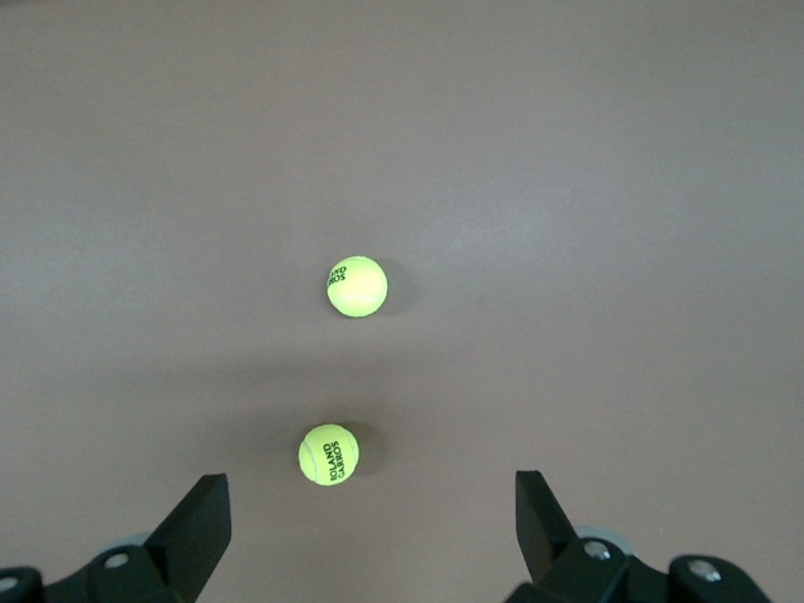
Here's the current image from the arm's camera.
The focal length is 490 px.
the tennis ball seen at column 328, row 451 - width ... 6 cm.
